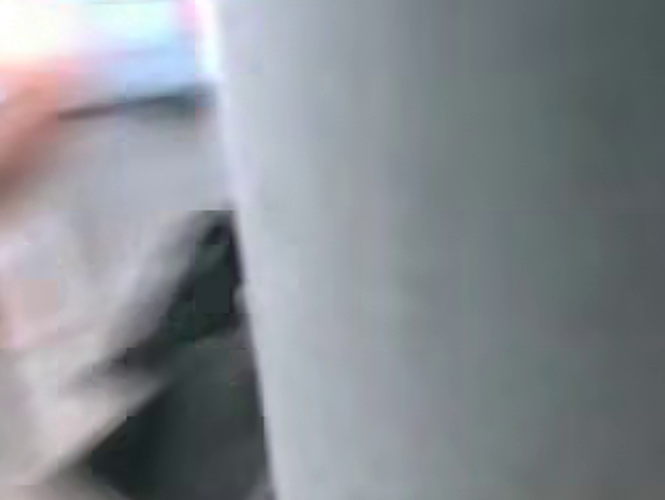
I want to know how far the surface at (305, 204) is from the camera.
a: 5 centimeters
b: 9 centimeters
a
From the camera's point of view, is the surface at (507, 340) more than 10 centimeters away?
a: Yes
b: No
b
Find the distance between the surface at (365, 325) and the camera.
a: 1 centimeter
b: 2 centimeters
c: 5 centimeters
c
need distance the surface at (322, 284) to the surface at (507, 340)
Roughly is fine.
1 centimeter.
